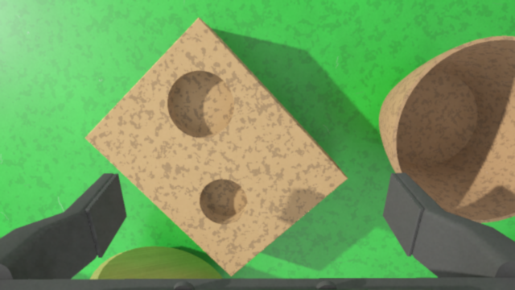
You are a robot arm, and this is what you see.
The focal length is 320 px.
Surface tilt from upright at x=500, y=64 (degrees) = 13
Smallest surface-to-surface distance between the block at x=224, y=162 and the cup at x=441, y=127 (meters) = 0.023
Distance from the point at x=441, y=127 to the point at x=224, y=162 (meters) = 0.133
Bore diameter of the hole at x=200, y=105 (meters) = 0.035
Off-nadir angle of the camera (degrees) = 12
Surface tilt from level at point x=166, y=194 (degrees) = 0
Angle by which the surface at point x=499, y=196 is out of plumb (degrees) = 11
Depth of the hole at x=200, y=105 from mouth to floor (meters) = 0.010
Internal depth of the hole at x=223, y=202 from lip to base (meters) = 0.011
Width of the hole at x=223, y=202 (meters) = 0.027
